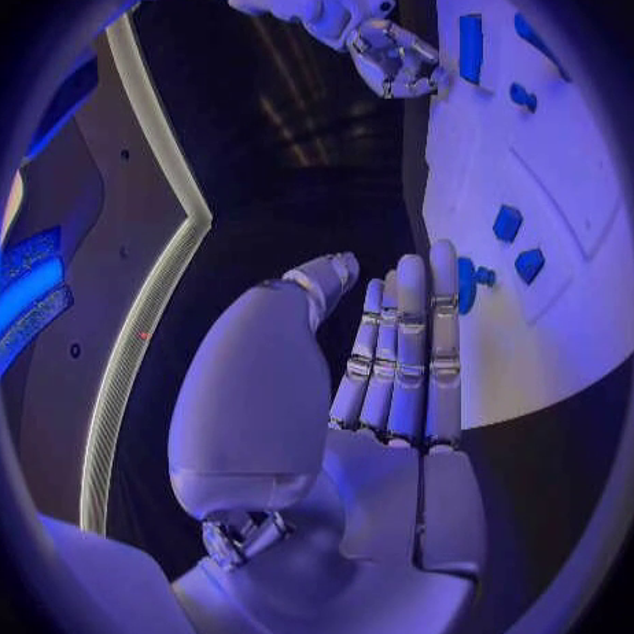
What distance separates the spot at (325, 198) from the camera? Roughly 41.1 inches.
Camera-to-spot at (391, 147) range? Roughly 30.1 inches.
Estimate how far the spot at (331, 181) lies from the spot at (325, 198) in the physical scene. Roughly 4.7 inches.
